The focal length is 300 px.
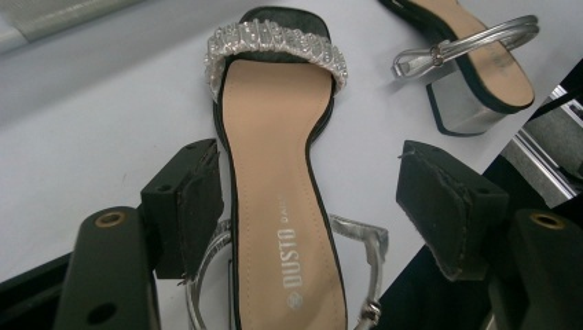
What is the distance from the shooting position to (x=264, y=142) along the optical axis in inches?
7.14

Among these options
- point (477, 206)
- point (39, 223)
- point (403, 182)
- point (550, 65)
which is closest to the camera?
point (477, 206)

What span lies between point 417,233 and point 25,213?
0.244m

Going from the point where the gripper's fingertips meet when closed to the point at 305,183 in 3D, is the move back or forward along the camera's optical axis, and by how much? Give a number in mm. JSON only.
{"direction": "forward", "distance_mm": 58}

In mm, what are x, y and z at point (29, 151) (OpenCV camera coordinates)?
(-151, -8, 171)

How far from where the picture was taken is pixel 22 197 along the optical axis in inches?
6.40

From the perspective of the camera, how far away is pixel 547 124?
1377 millimetres

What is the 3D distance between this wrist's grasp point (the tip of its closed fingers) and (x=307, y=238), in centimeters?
5.6

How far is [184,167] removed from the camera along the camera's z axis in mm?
85

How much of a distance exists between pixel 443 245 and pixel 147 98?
0.633 feet

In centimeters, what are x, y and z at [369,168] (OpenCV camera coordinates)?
(5.8, 0.2, 22.4)

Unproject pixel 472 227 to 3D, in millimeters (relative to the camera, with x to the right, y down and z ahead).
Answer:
(45, 15, 73)

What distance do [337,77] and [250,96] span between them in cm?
6.4

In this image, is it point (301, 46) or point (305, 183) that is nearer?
point (305, 183)

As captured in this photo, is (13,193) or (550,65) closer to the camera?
(13,193)

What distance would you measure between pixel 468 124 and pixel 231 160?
0.630ft

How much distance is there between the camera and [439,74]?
0.277 metres

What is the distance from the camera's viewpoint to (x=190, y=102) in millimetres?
206

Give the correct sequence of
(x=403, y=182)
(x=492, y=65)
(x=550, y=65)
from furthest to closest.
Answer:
1. (x=550, y=65)
2. (x=492, y=65)
3. (x=403, y=182)

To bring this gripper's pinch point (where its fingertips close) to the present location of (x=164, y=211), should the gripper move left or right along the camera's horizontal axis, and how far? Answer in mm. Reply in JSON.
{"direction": "left", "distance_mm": 36}

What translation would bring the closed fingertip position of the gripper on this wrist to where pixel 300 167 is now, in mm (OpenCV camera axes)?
(0, 6, 65)

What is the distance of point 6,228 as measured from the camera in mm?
156

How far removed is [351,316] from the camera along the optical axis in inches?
7.34

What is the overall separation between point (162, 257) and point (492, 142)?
0.290 metres

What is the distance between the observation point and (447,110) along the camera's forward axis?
246 millimetres

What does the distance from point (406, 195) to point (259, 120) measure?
11.4 centimetres
